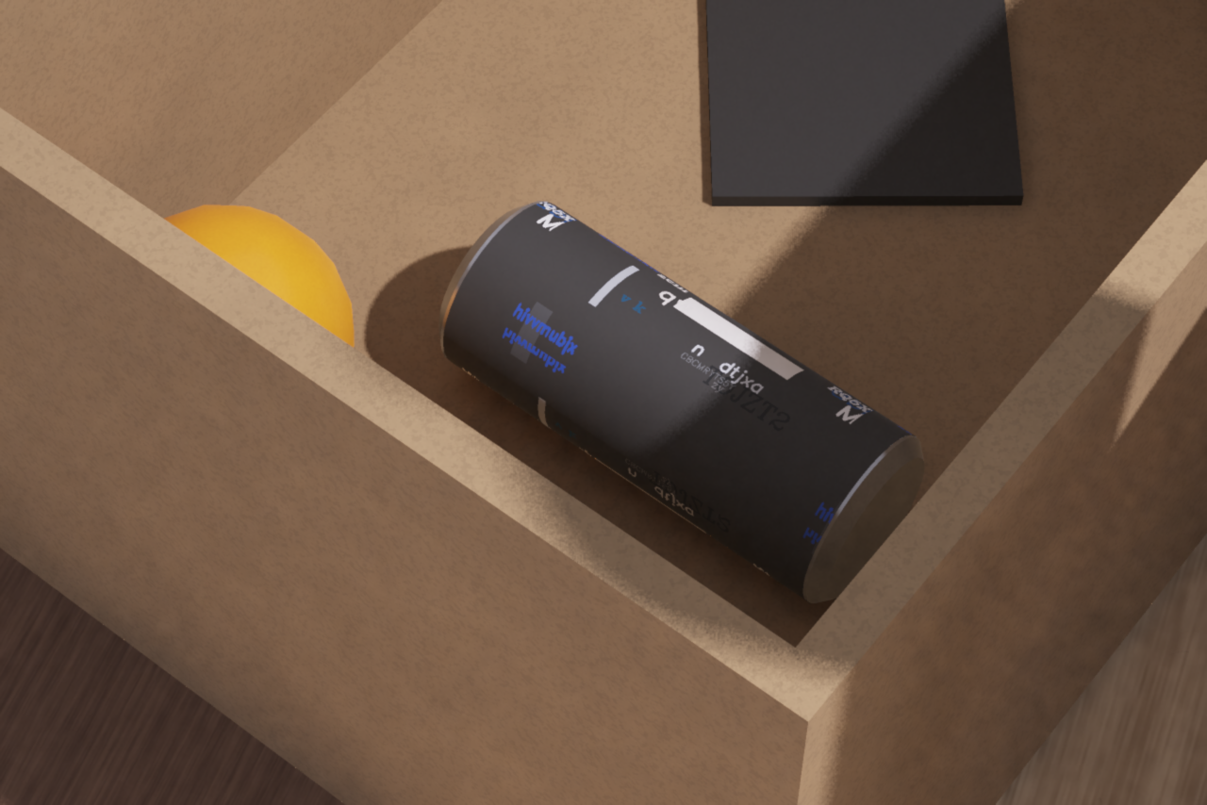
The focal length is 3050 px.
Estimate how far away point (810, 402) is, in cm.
81.2
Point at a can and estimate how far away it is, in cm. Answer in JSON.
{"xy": [680, 399], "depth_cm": 81.4}
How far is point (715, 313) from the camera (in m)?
0.83
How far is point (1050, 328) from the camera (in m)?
0.89
